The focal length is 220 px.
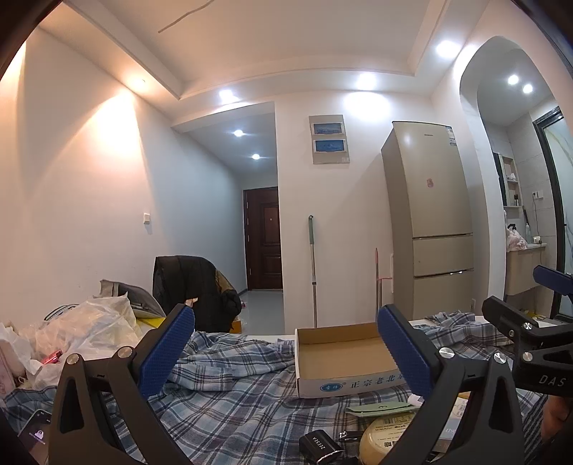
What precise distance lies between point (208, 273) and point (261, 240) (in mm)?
3085

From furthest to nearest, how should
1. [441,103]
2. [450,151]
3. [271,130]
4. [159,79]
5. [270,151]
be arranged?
[270,151]
[271,130]
[441,103]
[159,79]
[450,151]

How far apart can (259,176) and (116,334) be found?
452.3 centimetres

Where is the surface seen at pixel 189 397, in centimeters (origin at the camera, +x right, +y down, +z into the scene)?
(-14.6, 23.4, 24.6)

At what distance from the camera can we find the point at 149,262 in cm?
180.0

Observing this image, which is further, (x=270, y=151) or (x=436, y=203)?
(x=270, y=151)

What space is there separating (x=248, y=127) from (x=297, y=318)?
2.298 m

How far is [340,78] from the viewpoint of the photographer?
5.232ft

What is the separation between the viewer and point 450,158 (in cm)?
114.2

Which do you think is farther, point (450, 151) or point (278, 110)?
point (278, 110)

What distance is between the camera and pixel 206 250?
2974 mm

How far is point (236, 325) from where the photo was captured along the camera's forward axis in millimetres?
2204

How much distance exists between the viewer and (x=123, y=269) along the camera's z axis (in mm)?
1446

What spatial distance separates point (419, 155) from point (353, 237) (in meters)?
0.838

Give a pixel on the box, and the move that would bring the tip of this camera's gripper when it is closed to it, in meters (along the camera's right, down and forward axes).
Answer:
(340, 350), offset (0.109, 0.184, 0.263)

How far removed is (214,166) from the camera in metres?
3.284

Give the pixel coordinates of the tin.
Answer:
(384,437)

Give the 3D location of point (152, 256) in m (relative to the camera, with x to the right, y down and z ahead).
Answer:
(-1.294, 0.145, 1.840)

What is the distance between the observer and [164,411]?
190 millimetres
